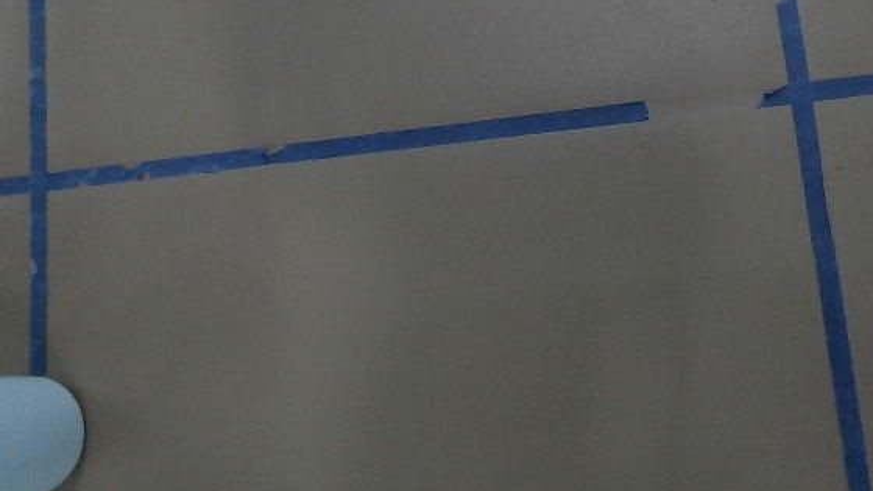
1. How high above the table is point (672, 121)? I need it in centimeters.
0.0
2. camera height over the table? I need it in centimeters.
35.0
